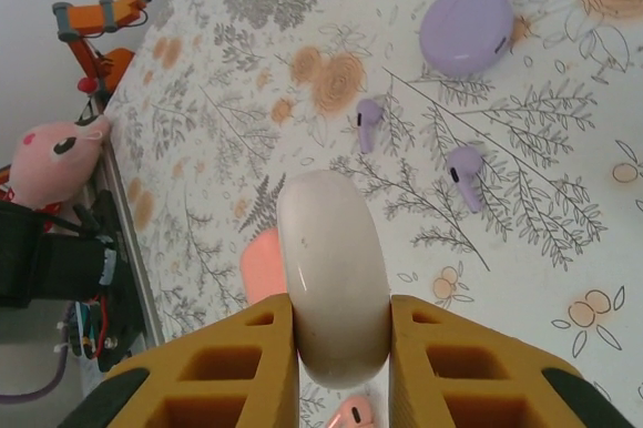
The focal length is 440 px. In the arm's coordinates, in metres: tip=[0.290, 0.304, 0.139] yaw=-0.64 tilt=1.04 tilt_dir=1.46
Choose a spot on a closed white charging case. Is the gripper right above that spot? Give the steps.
Closed white charging case: pixel (329, 262)
Going straight down, the gripper lands at: (537, 327)
Gap right in the picture ~ 0.008 m, after correcting for the viewing angle (in raw pixels, the point is left of the landing spot)
Gap up in the picture ~ 0.009 m
Picture right, in the arm's axes = (cos(yaw), sin(yaw)) = (cos(-0.64), sin(-0.64)) = (0.802, -0.597)
Picture up, in the arm's axes = (-sin(yaw), cos(yaw)) = (0.597, 0.802)
Move = gap right * picture right + gap up * picture up = 0.008 * (0.802, -0.597) + 0.009 * (0.597, 0.802) = (0.012, 0.002) m
Goal = tip + move = (0.290, 0.304) + (0.012, 0.002) = (0.302, 0.306) m
Length of the move = sqrt(0.012**2 + 0.002**2) = 0.012 m
Lined up (within 0.02 m)? 0.012 < 0.02, so yes
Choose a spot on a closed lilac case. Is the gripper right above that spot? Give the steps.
Closed lilac case: pixel (466, 29)
Going straight down, the gripper lands at: (537, 327)
Gap right in the picture ~ -0.003 m
Gap up in the picture ~ 0.138 m
Picture right, in the arm's axes = (cos(yaw), sin(yaw)) = (cos(-0.64), sin(-0.64)) = (0.802, -0.597)
Picture up, in the arm's axes = (-sin(yaw), cos(yaw)) = (0.597, 0.802)
Move = gap right * picture right + gap up * picture up = -0.003 * (0.802, -0.597) + 0.138 * (0.597, 0.802) = (0.080, 0.112) m
Goal = tip + move = (0.290, 0.304) + (0.080, 0.112) = (0.370, 0.416) m
Length of the move = sqrt(0.080**2 + 0.112**2) = 0.138 m
Lined up (within 0.02 m)? 0.138 >= 0.02, so no
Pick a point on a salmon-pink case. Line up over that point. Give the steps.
Salmon-pink case: pixel (258, 271)
Going straight down, the gripper lands at: (537, 327)
Gap right in the picture ~ -0.157 m
Gap up in the picture ~ 0.035 m
Picture right, in the arm's axes = (cos(yaw), sin(yaw)) = (cos(-0.64), sin(-0.64)) = (0.802, -0.597)
Picture up, in the arm's axes = (-sin(yaw), cos(yaw)) = (0.597, 0.802)
Move = gap right * picture right + gap up * picture up = -0.157 * (0.802, -0.597) + 0.035 * (0.597, 0.802) = (-0.105, 0.122) m
Goal = tip + move = (0.290, 0.304) + (-0.105, 0.122) = (0.185, 0.426) m
Length of the move = sqrt((-0.105)**2 + 0.122**2) = 0.161 m
Lined up already (within 0.02 m)? 0.161 >= 0.02, so no
